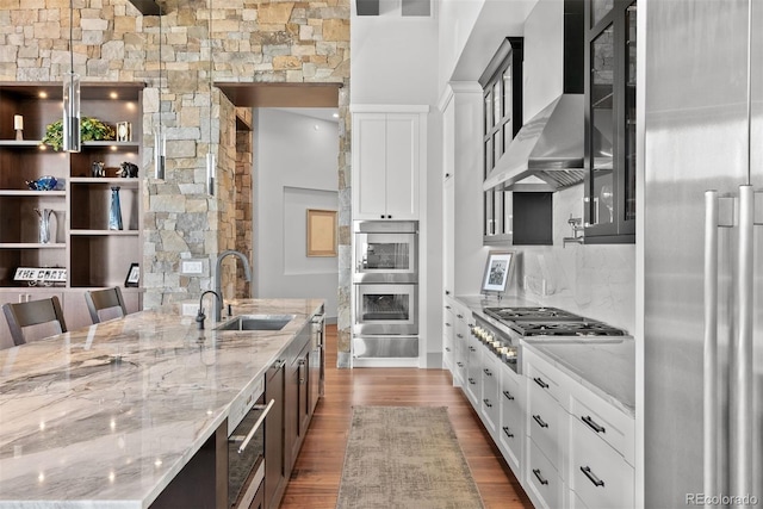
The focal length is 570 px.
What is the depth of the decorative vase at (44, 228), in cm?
627.0
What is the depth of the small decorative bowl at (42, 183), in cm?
621.1
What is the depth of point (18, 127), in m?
6.238
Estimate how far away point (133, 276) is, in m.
6.371
